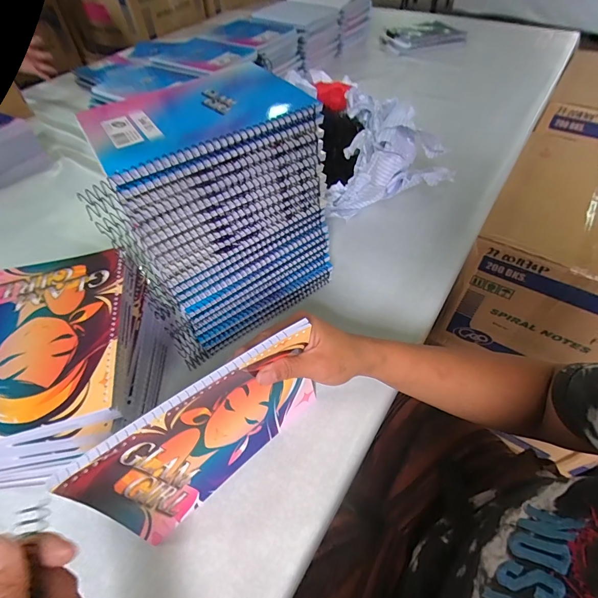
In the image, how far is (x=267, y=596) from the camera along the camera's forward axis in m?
0.283

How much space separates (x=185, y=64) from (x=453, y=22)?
0.833 m

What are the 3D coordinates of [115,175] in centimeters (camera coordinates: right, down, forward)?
(-13.9, -9.4, 26.4)

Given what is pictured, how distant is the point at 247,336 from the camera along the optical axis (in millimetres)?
442

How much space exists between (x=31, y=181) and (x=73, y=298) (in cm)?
55.0

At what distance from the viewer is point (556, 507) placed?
0.246m

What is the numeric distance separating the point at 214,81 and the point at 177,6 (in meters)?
1.256

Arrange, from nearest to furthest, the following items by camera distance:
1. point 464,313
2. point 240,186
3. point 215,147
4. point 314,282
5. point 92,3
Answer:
1. point 215,147
2. point 240,186
3. point 314,282
4. point 464,313
5. point 92,3

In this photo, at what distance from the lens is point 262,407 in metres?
0.324

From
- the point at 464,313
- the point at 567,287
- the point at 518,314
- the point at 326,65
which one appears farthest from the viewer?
the point at 326,65

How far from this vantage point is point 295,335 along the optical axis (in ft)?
0.899

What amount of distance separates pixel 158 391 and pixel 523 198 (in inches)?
30.77

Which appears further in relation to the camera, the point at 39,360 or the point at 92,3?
the point at 92,3

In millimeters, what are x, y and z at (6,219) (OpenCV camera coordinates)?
(-547, -149, 653)

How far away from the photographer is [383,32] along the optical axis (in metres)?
1.060

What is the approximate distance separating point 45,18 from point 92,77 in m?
0.645

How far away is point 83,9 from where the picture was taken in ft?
4.139

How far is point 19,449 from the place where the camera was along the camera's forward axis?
29.3 cm

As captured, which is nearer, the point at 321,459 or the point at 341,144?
the point at 321,459

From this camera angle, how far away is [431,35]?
1.037 metres

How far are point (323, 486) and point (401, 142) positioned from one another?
48.9 cm

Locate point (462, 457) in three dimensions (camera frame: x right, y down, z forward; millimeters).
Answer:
(203, 197, 434)

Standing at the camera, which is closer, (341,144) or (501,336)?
(341,144)
